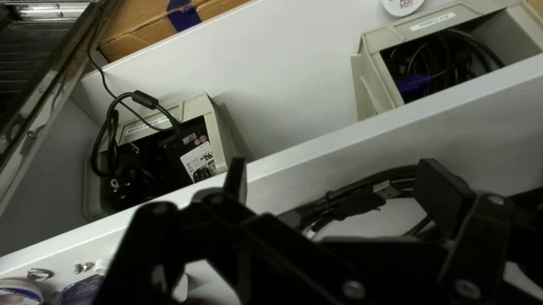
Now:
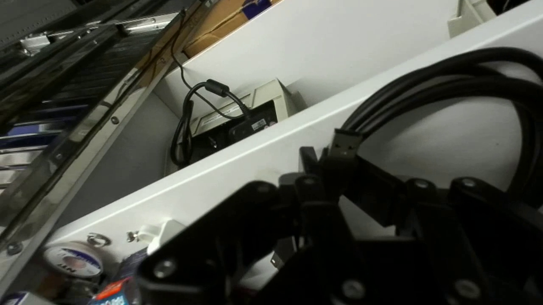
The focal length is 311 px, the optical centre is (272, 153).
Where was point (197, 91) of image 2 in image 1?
[122, 101]
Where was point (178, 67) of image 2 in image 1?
[97, 71]
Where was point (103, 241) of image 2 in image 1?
[46, 275]
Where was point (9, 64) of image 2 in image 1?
out of view
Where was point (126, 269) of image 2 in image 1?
[73, 299]
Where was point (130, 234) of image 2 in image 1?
[78, 266]
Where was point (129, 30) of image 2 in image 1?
[23, 12]
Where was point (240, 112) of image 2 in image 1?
[169, 125]
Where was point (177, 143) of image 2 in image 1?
[99, 152]
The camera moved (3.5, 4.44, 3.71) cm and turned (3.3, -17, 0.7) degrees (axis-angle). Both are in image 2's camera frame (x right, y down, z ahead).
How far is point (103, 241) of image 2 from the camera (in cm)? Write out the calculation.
In image 1: (46, 275)
Lens distortion: small
With the camera's turn undone = (46, 275) rotated by (-3.3, 17, -0.7) degrees = (163, 278)
Disparity in x = 163 − 103 = 60 px
Pixels from centre = 163 − 272 = -109 px
Depth = (focal length × move right − pixels from centre × move ahead) / disparity = (311 × 3.5 − (-109) × 3.71) / 60 = (1088.5 − (-404.39)) / 60 = 1492.89 / 60 = 24.9 cm
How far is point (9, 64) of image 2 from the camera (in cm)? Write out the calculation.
In image 1: out of view, so can't triangulate
Estimated depth ≈ 67.1 cm
